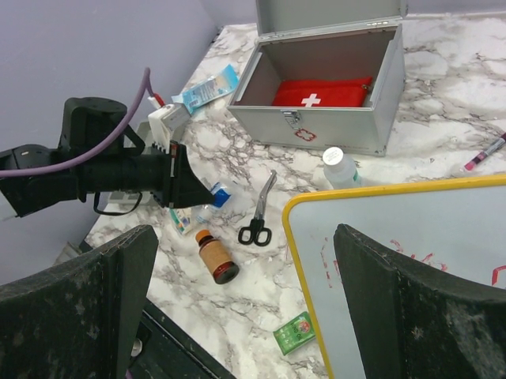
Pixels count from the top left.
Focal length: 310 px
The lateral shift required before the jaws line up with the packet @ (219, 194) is six centimetres to the left.
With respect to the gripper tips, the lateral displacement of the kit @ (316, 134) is eleven centimetres to the right.
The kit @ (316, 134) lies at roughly fifty-one centimetres from the camera.
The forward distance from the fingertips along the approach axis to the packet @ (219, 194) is twenty-six centimetres.
